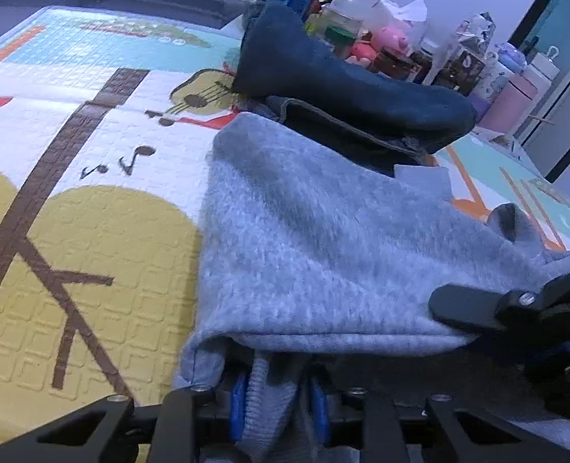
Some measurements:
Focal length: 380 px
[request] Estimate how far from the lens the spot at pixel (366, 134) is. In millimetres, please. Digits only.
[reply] 358
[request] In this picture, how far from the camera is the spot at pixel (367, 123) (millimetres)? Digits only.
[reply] 371
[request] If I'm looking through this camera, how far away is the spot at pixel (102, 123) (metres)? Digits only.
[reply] 0.281
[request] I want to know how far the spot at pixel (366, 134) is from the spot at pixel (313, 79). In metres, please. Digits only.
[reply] 0.073
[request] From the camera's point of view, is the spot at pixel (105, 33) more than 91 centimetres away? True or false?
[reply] false
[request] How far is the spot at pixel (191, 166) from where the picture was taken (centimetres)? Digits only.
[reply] 27.7
